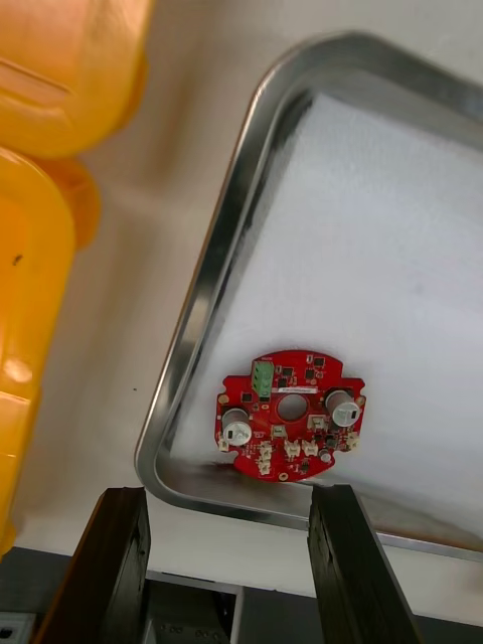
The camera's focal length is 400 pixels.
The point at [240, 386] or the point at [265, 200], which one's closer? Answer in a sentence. It looks like the point at [265, 200] is nearer.
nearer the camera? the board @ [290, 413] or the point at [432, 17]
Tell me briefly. The point at [432, 17], by the look of it.
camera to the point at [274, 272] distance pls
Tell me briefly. 20.9 cm from the camera.
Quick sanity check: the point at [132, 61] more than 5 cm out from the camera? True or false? true
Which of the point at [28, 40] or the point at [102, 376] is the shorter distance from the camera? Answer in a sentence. The point at [28, 40] is closer.
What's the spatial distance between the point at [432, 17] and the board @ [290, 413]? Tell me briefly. About 20.9 cm apart.
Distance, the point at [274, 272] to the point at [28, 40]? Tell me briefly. approx 13.8 cm
